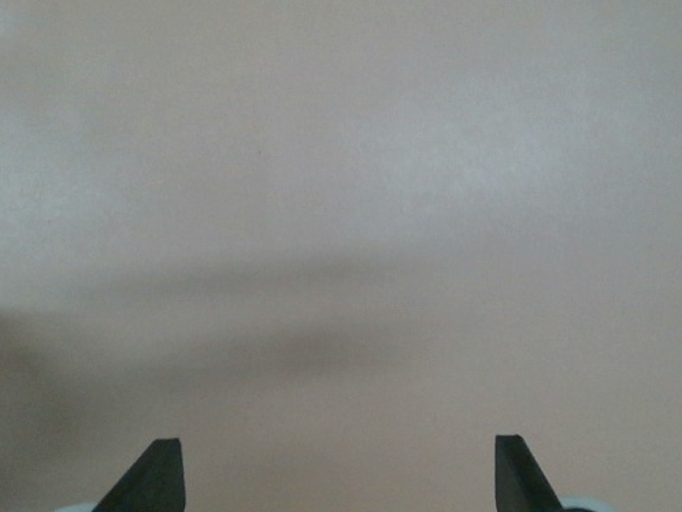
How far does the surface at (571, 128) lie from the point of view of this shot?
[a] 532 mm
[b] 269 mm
a
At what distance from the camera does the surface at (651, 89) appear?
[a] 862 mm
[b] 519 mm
b
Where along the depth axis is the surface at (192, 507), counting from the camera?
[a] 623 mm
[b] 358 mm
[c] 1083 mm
a
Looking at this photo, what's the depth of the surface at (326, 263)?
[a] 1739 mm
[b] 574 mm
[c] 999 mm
b
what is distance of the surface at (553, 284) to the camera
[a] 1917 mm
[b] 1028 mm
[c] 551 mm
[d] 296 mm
c
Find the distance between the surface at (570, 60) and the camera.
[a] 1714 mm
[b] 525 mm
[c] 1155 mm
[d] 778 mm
b
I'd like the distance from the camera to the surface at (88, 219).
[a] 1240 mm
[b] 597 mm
b
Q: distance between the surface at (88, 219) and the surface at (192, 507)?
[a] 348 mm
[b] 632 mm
a
